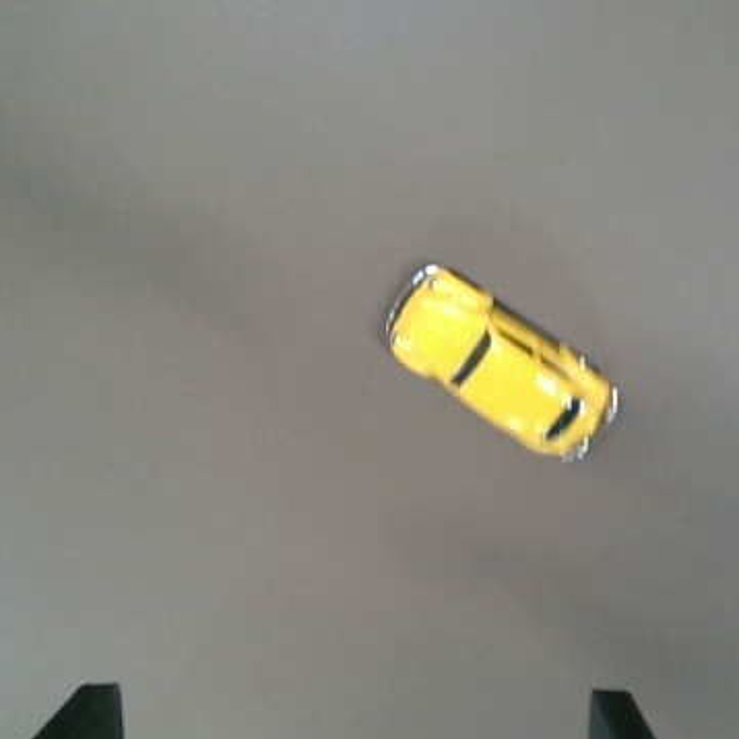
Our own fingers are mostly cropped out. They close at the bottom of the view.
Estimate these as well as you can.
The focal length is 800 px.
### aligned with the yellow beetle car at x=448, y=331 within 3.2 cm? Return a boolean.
false

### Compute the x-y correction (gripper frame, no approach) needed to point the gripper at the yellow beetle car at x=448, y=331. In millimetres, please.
right: 27, up: 75

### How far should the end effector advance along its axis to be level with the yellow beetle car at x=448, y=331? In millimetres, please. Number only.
198

